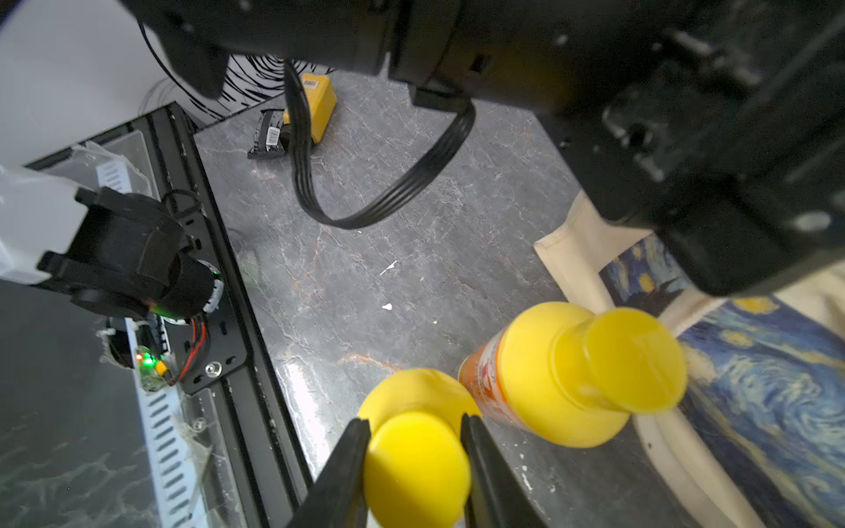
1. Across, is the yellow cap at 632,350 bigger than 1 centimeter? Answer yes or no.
Yes
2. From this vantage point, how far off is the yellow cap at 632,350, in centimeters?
8.3
